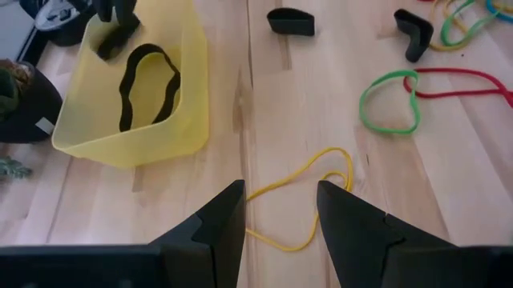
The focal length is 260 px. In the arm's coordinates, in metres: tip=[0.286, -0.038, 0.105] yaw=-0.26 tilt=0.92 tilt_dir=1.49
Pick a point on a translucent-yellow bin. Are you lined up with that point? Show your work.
Translucent-yellow bin: at (145, 143)
Where the gripper would land, going straight down: (304, 241)
Gap right in the image: about -0.123 m
Gap up in the image: about 0.078 m
Image right, in the arm's axes = (cos(yaw), sin(yaw)) = (cos(-0.26), sin(-0.26)) = (0.966, -0.257)
Image up, in the arm's axes = (-sin(yaw), cos(yaw)) = (0.257, 0.966)
Move = gap right * image right + gap up * image up = -0.123 * (0.966, -0.257) + 0.078 * (0.257, 0.966) = (-0.099, 0.107) m
New position = tip + move = (0.286, -0.038) + (-0.099, 0.107) = (0.187, 0.069) m
Length of the move = sqrt((-0.099)^2 + 0.107^2) = 0.146 m
Lined up (within 0.02 m)? 0.146 >= 0.02, so no
